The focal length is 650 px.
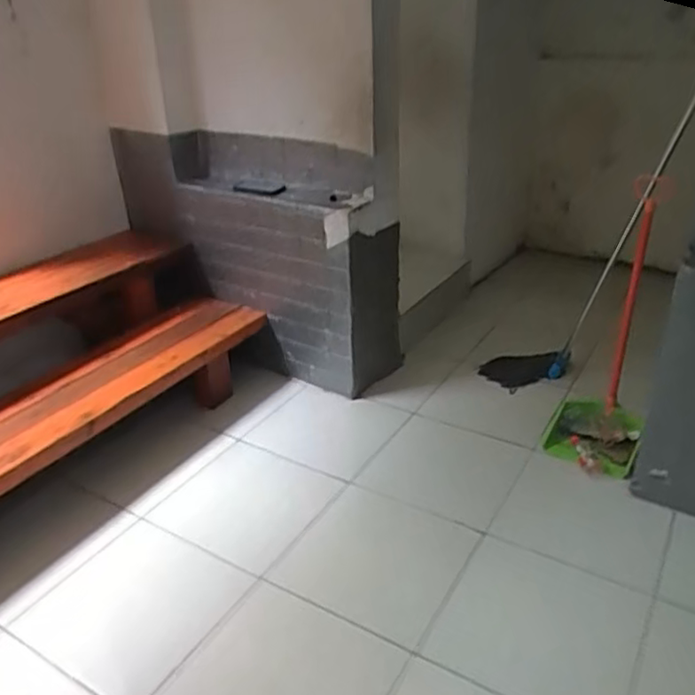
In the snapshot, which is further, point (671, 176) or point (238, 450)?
point (238, 450)

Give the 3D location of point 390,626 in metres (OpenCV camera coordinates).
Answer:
(0.091, 0.590, 1.385)

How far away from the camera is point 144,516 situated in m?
1.712

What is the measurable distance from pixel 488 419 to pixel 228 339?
832 millimetres

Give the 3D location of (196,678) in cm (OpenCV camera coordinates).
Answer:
(-29.7, 65.1, 128.6)

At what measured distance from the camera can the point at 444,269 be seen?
2406 millimetres

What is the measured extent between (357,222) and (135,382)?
744 mm

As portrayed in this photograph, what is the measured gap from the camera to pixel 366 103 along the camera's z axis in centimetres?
173.9

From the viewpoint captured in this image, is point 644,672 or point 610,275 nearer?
point 644,672

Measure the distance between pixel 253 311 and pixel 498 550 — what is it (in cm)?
106.0

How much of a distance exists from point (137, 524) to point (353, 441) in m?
0.644

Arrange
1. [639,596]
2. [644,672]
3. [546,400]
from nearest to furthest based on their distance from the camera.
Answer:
[644,672], [639,596], [546,400]

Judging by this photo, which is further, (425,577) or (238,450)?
(238,450)

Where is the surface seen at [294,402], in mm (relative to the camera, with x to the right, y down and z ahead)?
(-168, 176, 2083)

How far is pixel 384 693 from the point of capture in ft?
4.134

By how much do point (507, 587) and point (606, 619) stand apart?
0.206m

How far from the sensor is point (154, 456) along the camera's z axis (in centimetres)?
195.4

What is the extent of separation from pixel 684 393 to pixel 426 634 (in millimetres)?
788

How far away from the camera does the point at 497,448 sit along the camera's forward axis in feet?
6.031

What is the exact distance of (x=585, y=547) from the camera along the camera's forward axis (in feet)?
4.957

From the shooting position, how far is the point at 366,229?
1.823 metres

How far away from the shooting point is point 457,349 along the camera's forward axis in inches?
88.23

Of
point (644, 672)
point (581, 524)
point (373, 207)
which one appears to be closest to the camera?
point (644, 672)
